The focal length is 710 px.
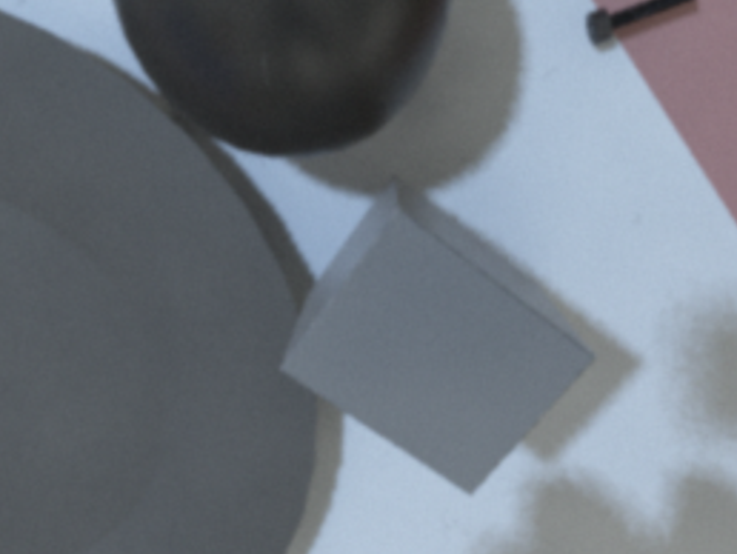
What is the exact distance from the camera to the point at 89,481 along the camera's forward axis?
0.213 m

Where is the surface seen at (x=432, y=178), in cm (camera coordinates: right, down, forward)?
(1.7, -2.5, 19.4)

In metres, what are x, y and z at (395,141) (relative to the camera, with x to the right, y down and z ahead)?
(0.007, -0.034, 0.192)

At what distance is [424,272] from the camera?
137 millimetres

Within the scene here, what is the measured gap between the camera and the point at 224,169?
0.195 meters

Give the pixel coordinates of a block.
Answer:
[432,338]

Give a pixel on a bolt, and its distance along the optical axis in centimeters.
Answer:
(635, 12), 17.9 centimeters

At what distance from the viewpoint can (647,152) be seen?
191 millimetres

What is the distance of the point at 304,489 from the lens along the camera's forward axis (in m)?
0.200

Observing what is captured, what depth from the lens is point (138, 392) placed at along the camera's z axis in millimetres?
206

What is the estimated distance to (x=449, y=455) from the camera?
0.146m

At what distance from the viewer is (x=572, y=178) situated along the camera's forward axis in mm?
193
